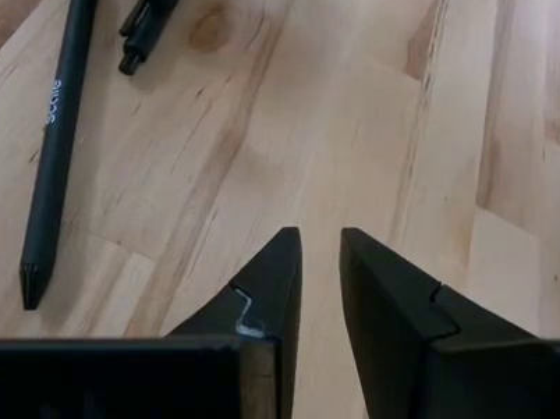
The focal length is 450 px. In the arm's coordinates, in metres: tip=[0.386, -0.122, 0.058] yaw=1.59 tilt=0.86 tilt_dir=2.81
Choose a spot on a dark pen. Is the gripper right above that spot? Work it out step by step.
Dark pen: pixel (48, 203)
Spot straight below the gripper: (244, 298)
Offset right in the image ≈ -0.073 m
Offset up in the image ≈ 0.025 m
Image right, in the arm's axes = (cos(yaw), sin(yaw)) = (cos(1.59), sin(1.59)) = (-0.019, 1.000)
Image up, in the arm's axes = (-sin(yaw), cos(yaw)) = (-1.000, -0.019)
Move = offset right · image right + offset up · image up = -0.073 · (-0.019, 1.000) + 0.025 · (-1.000, -0.019) = (-0.024, -0.073) m
Target = tip + move = (0.386, -0.122) + (-0.024, -0.073) = (0.362, -0.195) m
Length of the move = √((-0.024)² + (-0.073)²) = 0.077 m
Lined up (within 0.02 m)? 0.077 ≥ 0.02, so no
